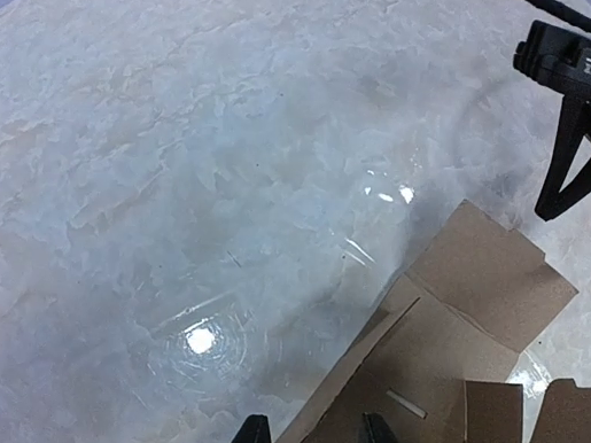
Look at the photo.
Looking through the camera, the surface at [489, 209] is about 27.0 centimeters away.
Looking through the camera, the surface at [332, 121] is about 28.7 centimeters away.
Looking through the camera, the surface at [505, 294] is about 22.2 centimeters away.
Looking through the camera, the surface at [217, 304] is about 23.8 centimeters away.
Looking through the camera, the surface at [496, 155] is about 28.6 centimeters away.
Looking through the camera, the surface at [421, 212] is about 26.6 centimeters away.
